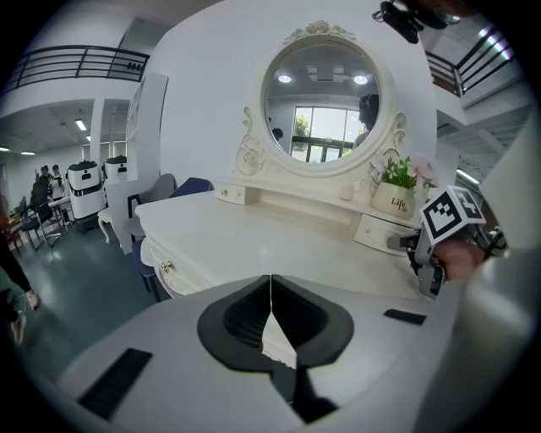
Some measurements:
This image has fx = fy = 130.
**distance from camera to the knob seen at (166, 267) in inches? Just the number.**
10.0

**The surface at (350, 280) and the surface at (368, 242): which is further from the camera?**
surface at (368, 242)

**Quick one: the surface at (215, 232) or the surface at (218, 140), which is farther out from the camera?**
surface at (218, 140)

**Checking: how far is the surface at (252, 167) from my camera right now in inches? Just the number.**
21.0

**Checking: how far is the surface at (179, 276) from my camera right now in inches? Just the number.**
10.5

**How far into the scene is the surface at (261, 97), counting from the camera in inches? Just the number.**
16.5

